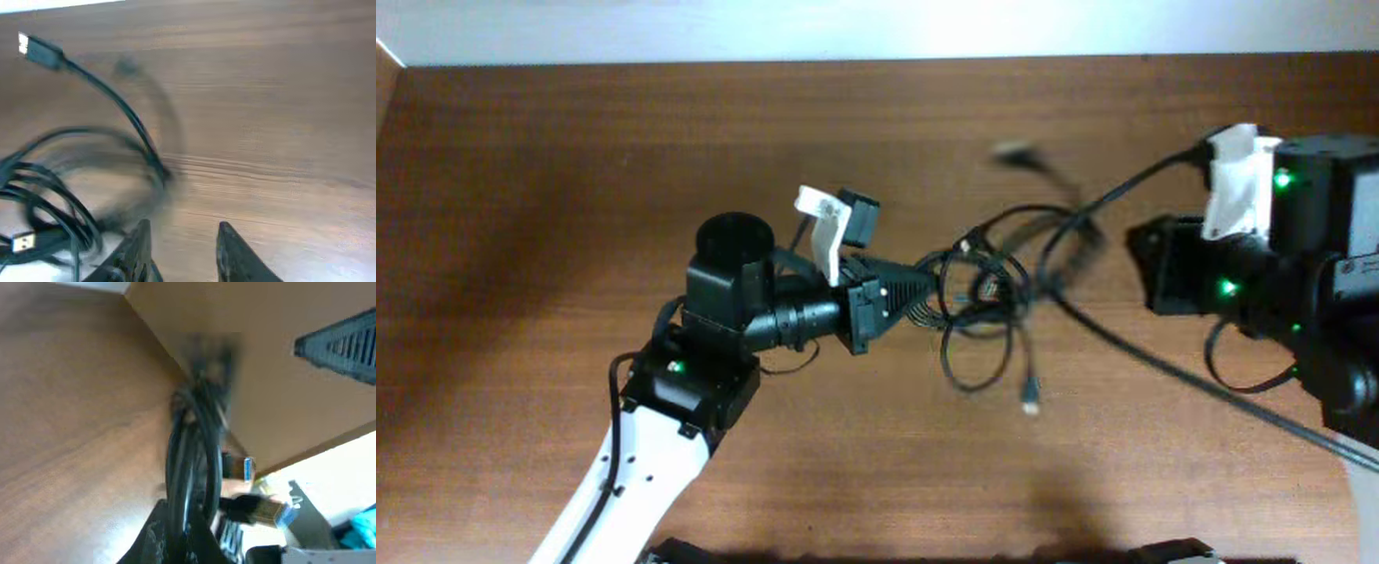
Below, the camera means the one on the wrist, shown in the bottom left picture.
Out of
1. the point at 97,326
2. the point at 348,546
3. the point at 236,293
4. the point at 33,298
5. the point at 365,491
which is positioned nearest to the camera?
the point at 33,298

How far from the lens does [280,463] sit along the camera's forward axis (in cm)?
91.5

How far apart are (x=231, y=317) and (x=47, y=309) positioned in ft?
1.718

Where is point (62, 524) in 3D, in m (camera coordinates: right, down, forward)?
(-0.178, 0.144, 0.352)

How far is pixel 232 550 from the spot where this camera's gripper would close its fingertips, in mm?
552

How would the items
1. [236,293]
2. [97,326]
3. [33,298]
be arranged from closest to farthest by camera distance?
[33,298] → [97,326] → [236,293]

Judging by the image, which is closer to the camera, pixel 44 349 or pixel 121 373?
pixel 44 349

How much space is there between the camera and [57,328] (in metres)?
0.562

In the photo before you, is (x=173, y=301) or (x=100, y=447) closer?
(x=100, y=447)

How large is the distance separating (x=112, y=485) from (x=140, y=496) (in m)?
0.062

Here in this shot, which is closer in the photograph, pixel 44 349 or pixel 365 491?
pixel 44 349

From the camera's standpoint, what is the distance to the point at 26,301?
54.0 cm

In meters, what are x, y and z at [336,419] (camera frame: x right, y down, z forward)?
(0.456, -0.011, 0.789)

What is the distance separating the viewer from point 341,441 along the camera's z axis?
800mm

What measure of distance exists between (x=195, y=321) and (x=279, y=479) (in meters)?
2.066

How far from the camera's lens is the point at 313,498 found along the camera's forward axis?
101.36 inches

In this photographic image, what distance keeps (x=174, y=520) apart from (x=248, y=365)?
81.6 cm

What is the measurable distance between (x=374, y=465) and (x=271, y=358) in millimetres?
2074

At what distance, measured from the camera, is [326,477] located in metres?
2.447

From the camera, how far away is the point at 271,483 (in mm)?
2398

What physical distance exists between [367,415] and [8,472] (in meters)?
0.877

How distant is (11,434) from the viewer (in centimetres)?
36.8

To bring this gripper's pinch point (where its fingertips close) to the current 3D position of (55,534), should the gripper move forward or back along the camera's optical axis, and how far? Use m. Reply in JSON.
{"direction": "forward", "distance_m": 0.244}

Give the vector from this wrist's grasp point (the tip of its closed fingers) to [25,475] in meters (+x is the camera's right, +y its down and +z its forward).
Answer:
(-0.226, 0.041, 0.255)

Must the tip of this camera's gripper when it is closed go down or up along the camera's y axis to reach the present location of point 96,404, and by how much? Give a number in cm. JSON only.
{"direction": "up", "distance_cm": 7.2}

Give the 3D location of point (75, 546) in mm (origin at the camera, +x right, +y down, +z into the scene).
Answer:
(-158, 173, 349)

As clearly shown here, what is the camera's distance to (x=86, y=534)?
36.9 centimetres
